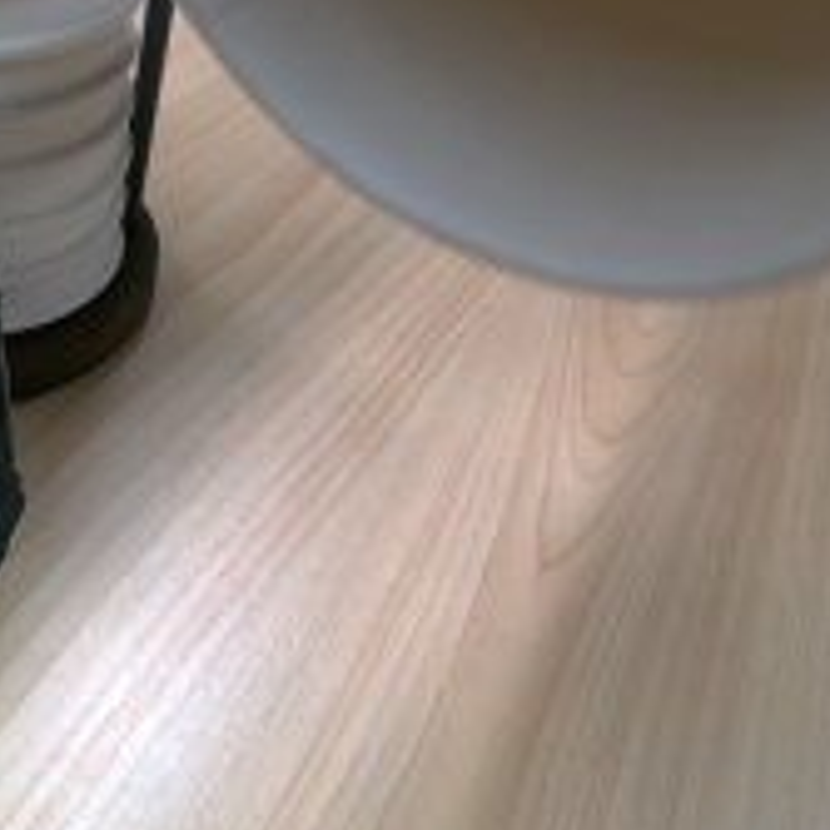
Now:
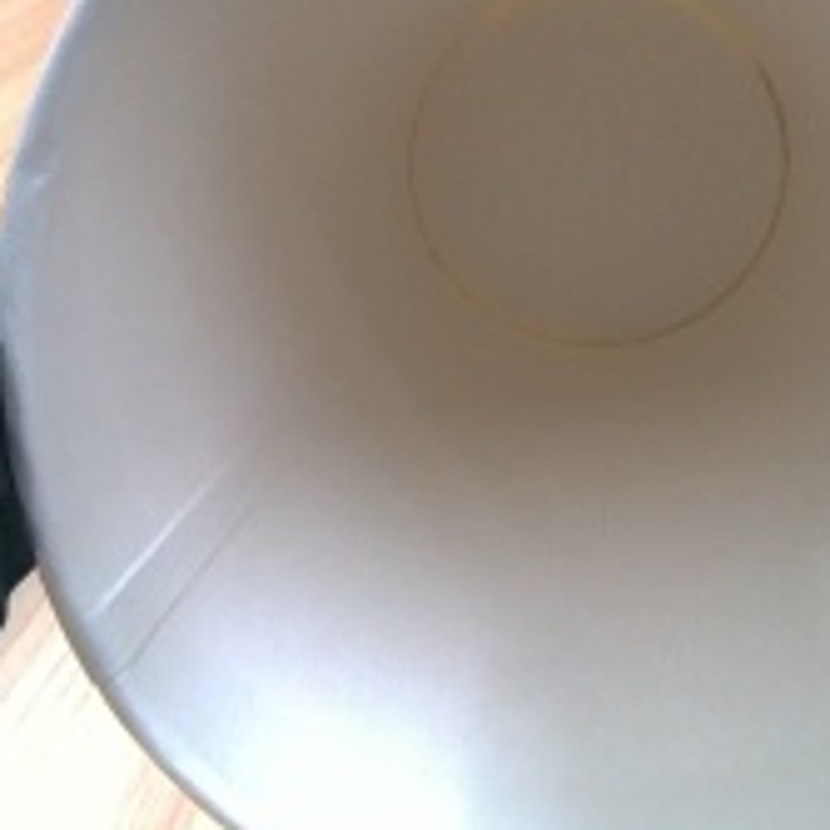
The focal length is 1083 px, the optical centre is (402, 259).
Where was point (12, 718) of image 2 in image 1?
[174, 593]
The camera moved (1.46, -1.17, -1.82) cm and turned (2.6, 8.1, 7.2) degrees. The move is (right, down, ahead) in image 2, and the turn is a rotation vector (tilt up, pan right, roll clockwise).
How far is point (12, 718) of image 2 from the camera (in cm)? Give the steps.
Same point in image 1: (174, 593)
Lens distortion: small
With the camera's turn undone = (174, 593) rotated by (-2.6, -8.1, -7.2) degrees = (54, 699)
Parallax in x = 54 - 12 = 42 px
Pixels from centre = 54 - 402 = -348 px
Depth = (focal length × move right - pixels from centre × move ahead) / parallax = (1083 × 1.46 - (-348) × (-1.82)) / 42 = (1581.18 - 633.36) / 42 = 947.82 / 42 = 22.6 cm
